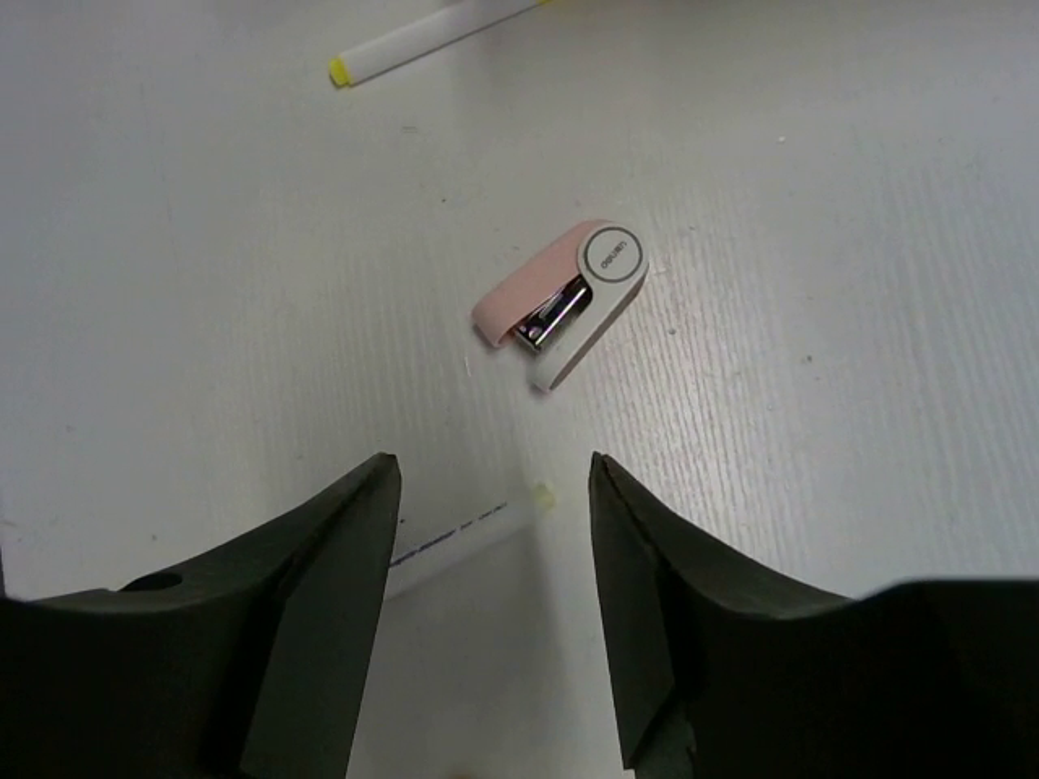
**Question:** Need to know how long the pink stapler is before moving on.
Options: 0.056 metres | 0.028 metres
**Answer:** 0.056 metres

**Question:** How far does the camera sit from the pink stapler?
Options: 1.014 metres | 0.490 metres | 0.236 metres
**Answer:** 0.236 metres

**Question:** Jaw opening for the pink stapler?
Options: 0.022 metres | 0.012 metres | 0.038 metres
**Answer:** 0.038 metres

